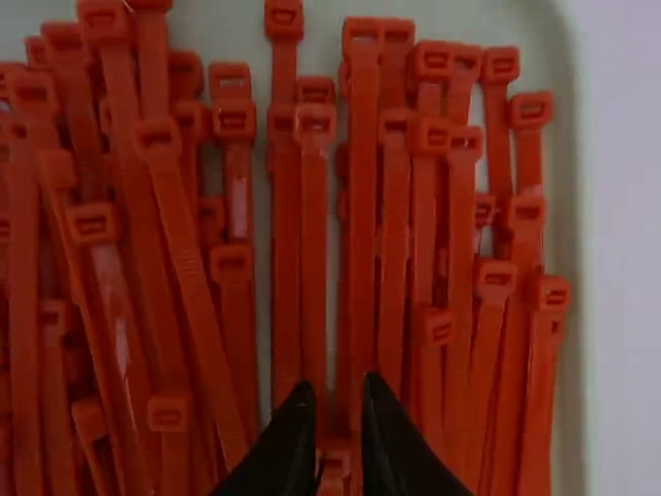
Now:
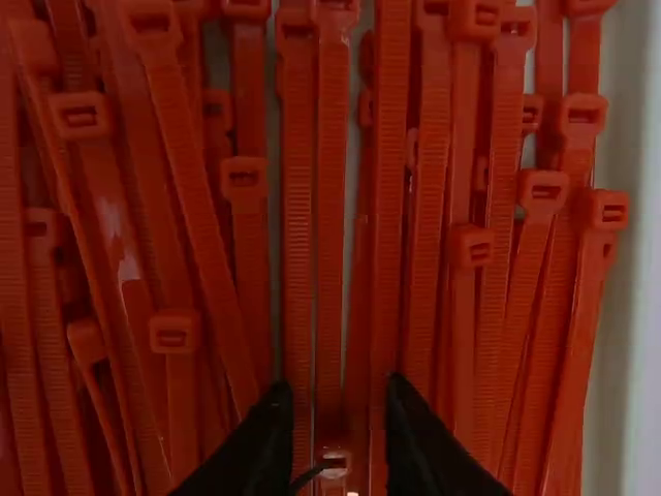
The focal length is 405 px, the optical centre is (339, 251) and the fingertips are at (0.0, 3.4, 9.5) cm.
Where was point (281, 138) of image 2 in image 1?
[268, 232]
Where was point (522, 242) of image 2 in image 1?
[480, 321]
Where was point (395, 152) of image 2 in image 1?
[365, 245]
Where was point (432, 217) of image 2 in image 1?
[399, 301]
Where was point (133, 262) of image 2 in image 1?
[135, 347]
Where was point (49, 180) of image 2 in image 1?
[63, 276]
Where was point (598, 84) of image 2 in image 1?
[542, 184]
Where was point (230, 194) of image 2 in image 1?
[220, 278]
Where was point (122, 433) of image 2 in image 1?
out of view
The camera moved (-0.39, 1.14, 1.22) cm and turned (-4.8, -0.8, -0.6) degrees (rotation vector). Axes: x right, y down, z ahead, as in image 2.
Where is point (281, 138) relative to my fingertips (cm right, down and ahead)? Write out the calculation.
Match in image 1: (268, 232)
Lens distortion: small
With the camera's turn undone = (268, 232) rotated by (4.8, 0.8, 0.6) degrees = (274, 197)
Parallax in y = 197 − 138 = 59 px
Pixels from centre = 197 − 251 = -54 px
Depth = (focal length × move down − pixels from centre × move ahead) / parallax = (405 × 1.14 − (-54) × 1.22) / 59 = (461.7 − (-65.88)) / 59 = 527.58 / 59 = 8.9 cm
Right of the camera = (x − centre x) × depth / focal length = (281 − 339) × 8.9 / 405 = -1.3 cm
Down from the camera = (y − centre y) × depth / focal length = (138 − 251) × 8.9 / 405 = -2.5 cm
Offset = (right, down, depth) − fingertips = (-1.3, -2.5, 8.9) − (0.0, 3.4, 9.5) = (-1.3, -5.9, -0.6) cm
Between the fingers? no
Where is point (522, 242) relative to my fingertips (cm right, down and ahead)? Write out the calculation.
Match in image 1: (480, 321)
Lens distortion: small
With the camera's turn undone = (480, 321) rotated by (4.8, 0.8, 0.6) degrees = (484, 288)
Parallax in y = 288 − 242 = 46 px
Pixels from centre = 288 − 251 = 37 px
Depth = (focal length × move down − pixels from centre × move ahead) / parallax = (405 × 1.14 − 37 × 1.22) / 46 = (461.7 − 45.14) / 46 = 416.56 / 46 = 9.1 cm
Right of the camera = (x − centre x) × depth / focal length = (522 − 339) × 9.1 / 405 = 4.1 cm
Down from the camera = (y − centre y) × depth / focal length = (242 − 251) × 9.1 / 405 = -0.2 cm
Offset = (right, down, depth) − fingertips = (4.1, -0.2, 9.1) − (0.0, 3.4, 9.5) = (4.1, -3.6, -0.4) cm
Between the fingers? no
